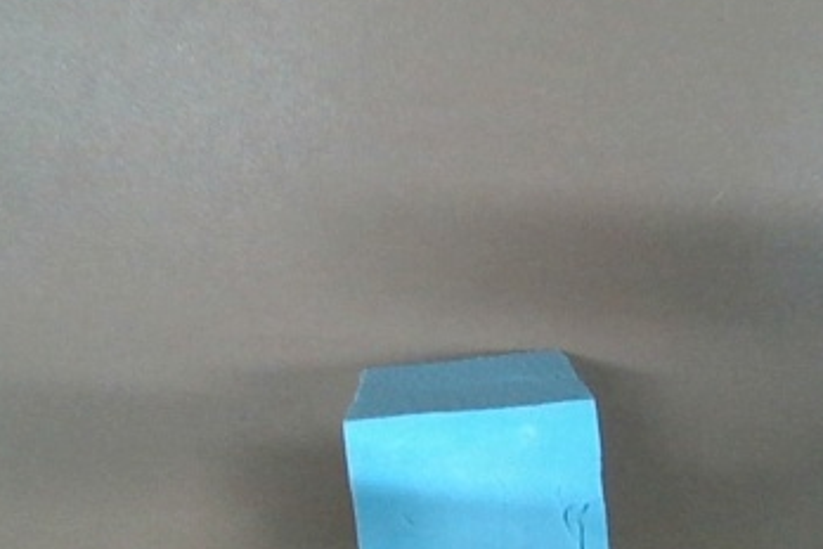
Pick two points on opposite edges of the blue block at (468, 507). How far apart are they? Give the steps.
Real size ≈ 5.7 cm
Opposite edges: (355, 519), (602, 493)
Size in pixels = sqrt((602 - 355)^2 + (519 - 493)^2) = 248 px
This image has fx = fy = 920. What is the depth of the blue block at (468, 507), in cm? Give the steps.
Distance = focal length * real size / size in pixels = 920 * 5.7 / 248 = 21.1 cm
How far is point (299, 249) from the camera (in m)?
0.266
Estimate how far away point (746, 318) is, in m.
0.269
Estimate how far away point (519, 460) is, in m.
0.209
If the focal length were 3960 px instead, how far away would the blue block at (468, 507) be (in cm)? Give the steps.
Distance = focal length * real size / size in pixels = 3960 * 5.7 / 248 = 91.0 cm
